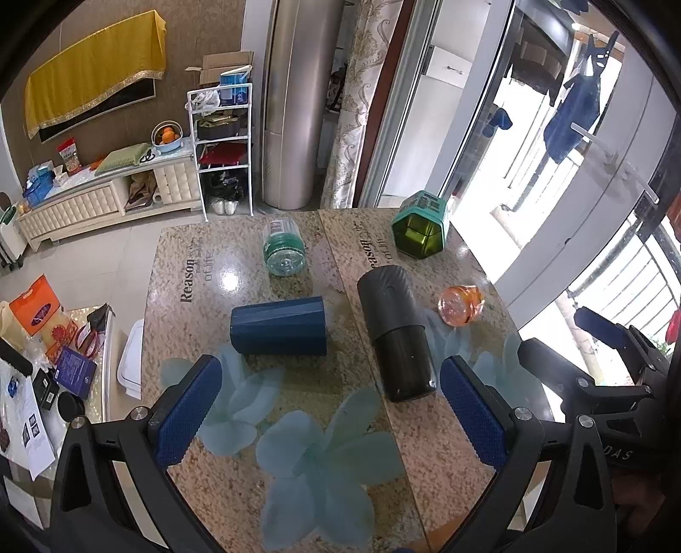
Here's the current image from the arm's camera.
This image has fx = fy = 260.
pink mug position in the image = Not found
d(the surface at x=418, y=266, the speckled stone table at x=383, y=447) = 12.9 inches
true distance the surface at x=124, y=212 to the small orange jar at x=462, y=304 = 76.4 inches
pixel of the black bottle = x=396, y=336
pixel of the dark blue ribbed cup = x=279, y=326
